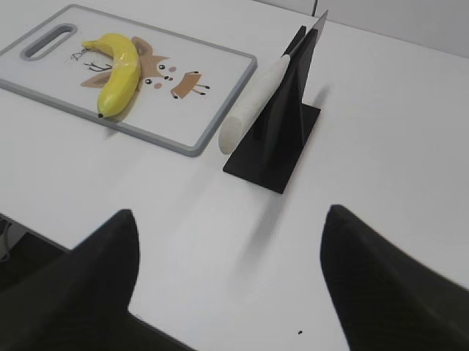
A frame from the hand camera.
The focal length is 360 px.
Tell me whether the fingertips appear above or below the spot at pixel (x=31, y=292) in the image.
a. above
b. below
a
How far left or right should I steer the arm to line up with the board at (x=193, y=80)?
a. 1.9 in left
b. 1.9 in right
a
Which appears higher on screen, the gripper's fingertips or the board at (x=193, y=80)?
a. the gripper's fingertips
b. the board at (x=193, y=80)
b
